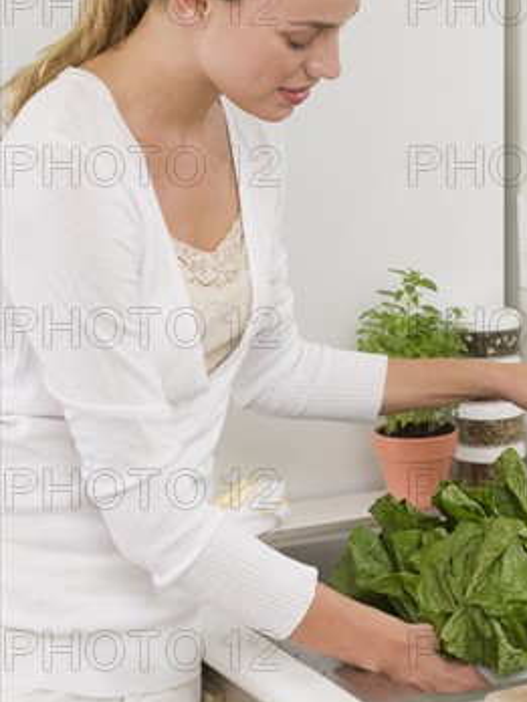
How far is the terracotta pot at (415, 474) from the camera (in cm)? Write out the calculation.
Opposite edges: (373, 445), (457, 445)
Physical size ≈ 8.9 cm
Apparent size = 457 − 373 = 84 px
Focal length ≈ 2720 px
Distance from the camera = focal length × physical size / apparent size = 2720 × 8.9 / 84 = 288.2 cm
